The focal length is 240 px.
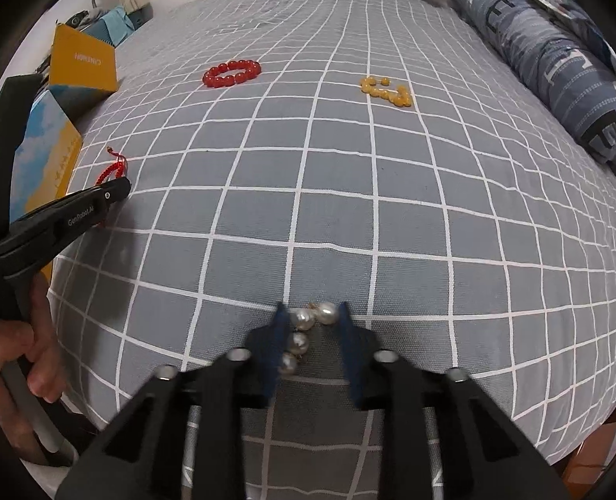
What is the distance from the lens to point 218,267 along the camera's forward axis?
13.2 centimetres

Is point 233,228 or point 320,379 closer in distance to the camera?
point 320,379

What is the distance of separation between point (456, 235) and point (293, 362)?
0.416ft

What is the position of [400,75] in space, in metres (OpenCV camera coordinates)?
(0.113, -0.217, 0.223)

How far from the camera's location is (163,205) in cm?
15.2

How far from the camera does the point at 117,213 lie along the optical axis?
0.505 feet

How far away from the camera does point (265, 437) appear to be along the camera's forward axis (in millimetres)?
92

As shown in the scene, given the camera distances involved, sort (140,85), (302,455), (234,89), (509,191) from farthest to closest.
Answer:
(140,85)
(234,89)
(509,191)
(302,455)

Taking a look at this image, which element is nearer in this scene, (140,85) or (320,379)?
(320,379)

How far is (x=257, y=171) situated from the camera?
15.9cm

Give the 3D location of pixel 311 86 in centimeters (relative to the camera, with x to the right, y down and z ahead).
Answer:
(0.3, -16.8, 20.5)

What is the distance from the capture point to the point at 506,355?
10.2 centimetres

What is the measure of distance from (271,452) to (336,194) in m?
0.156

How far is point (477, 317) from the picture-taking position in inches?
4.55

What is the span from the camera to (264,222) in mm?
143

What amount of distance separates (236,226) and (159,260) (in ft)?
0.188

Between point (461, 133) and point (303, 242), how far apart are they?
0.188m

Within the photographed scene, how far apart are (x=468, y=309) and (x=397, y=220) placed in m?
0.072

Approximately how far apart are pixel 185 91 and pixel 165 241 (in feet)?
0.706

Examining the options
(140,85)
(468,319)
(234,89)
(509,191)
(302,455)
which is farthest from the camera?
(140,85)

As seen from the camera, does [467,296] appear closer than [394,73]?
Yes

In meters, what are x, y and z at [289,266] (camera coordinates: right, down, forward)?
(-0.010, 0.009, 0.132)

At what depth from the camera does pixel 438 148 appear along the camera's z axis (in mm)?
167
